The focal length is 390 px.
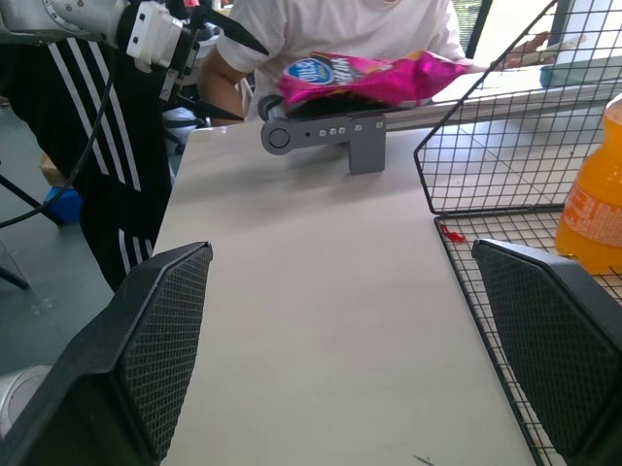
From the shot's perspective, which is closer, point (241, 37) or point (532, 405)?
point (532, 405)

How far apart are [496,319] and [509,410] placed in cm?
16.2

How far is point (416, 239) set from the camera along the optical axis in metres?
0.339

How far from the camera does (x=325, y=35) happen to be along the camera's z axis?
28.63 inches

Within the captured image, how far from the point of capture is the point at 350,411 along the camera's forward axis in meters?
0.220

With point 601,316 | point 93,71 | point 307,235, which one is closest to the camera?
point 601,316

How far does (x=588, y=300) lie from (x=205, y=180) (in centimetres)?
44.6

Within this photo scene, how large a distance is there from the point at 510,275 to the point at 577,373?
24 millimetres

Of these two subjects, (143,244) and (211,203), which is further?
(143,244)

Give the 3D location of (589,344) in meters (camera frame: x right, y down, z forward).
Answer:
(0.045, 0.018, 0.060)

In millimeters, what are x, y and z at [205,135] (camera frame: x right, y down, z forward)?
(-174, -163, 659)

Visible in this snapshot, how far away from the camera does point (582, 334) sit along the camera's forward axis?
2.43 inches

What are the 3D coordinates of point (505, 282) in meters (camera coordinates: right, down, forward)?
(0.044, 0.012, 0.085)

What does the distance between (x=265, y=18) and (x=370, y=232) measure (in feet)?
1.713

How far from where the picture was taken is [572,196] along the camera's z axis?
280 mm

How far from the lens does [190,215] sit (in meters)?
0.408

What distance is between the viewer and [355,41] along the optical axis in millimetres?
746

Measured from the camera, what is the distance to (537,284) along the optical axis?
73mm

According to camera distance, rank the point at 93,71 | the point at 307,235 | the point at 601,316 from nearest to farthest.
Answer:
the point at 601,316 → the point at 307,235 → the point at 93,71

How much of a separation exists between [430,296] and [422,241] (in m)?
0.066

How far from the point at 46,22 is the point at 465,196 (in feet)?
1.398

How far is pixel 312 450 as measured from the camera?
0.204 meters
